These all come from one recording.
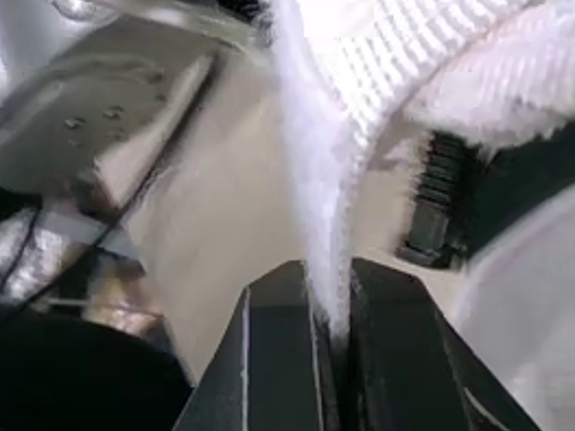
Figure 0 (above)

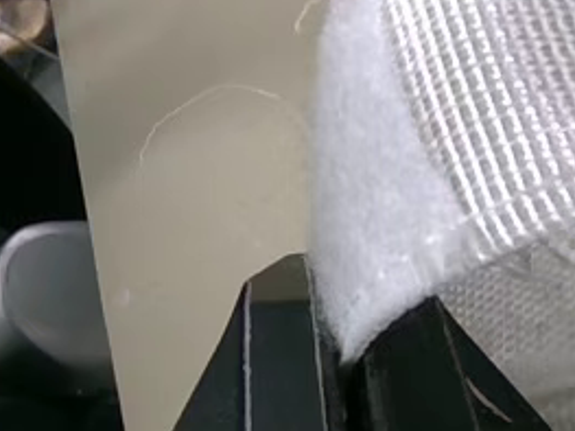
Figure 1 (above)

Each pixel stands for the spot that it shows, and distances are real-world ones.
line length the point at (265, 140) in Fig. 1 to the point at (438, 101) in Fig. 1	17.5 cm.
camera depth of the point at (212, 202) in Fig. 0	31.8 cm.
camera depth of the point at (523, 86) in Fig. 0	7.5 cm.
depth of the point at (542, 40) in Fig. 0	7.4 cm.
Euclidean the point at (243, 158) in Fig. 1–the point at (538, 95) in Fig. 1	18.0 cm.
